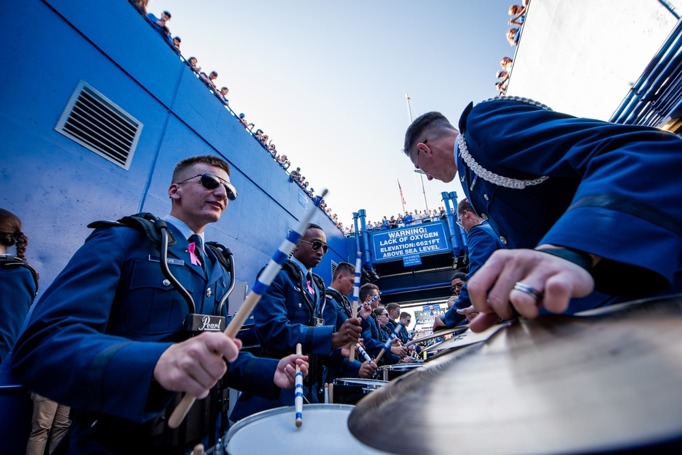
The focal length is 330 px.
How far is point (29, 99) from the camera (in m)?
1.415
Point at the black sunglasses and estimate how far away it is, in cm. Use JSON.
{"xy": [214, 184], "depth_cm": 103.9}
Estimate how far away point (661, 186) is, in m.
0.415
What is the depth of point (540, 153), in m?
0.543
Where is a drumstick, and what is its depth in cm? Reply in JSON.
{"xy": [252, 299], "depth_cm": 46.1}
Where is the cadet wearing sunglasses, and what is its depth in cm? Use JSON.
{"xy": [299, 323], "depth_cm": 130.9}
